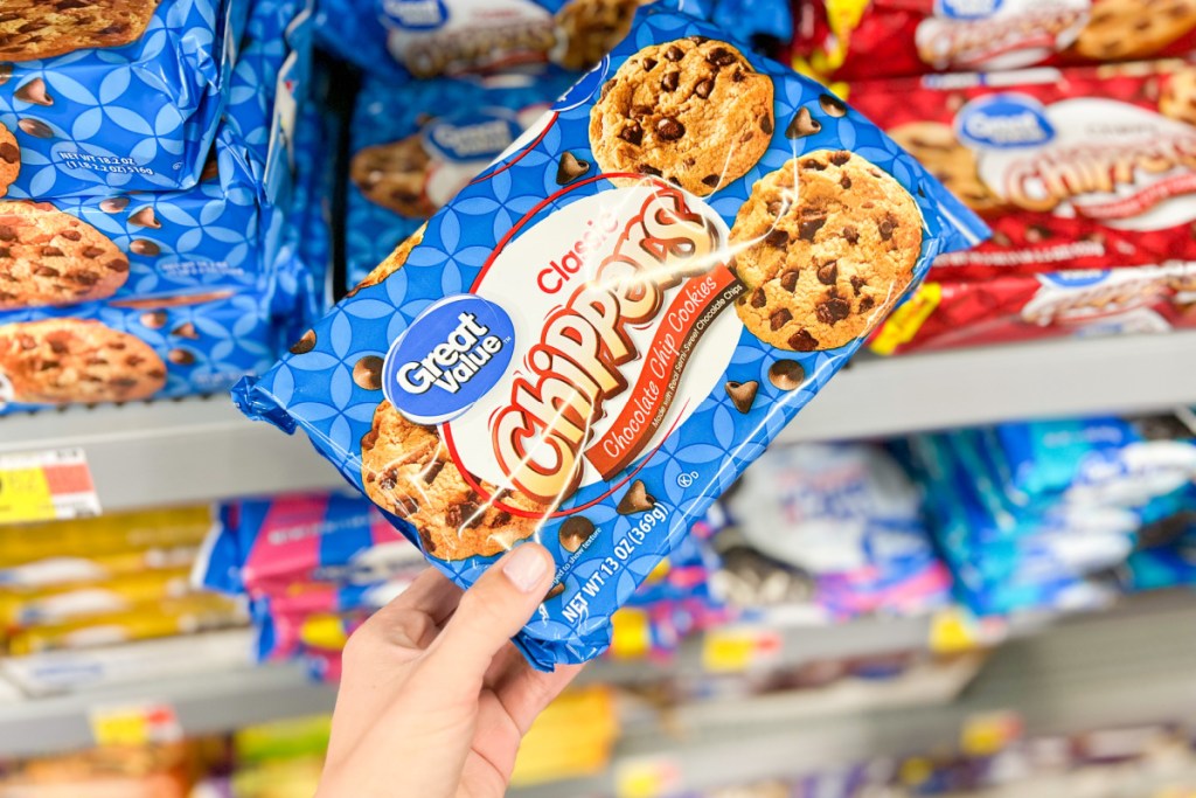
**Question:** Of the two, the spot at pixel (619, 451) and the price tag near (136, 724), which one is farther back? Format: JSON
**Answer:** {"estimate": "price tag near (136, 724)"}

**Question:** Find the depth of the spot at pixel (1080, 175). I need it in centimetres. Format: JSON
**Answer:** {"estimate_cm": 59.5}

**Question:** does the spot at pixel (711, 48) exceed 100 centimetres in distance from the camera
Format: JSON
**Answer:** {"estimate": false}

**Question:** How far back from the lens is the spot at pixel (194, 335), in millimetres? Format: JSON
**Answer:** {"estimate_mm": 558}

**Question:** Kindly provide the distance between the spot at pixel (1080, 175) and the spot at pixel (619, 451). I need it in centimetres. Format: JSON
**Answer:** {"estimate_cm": 30.0}

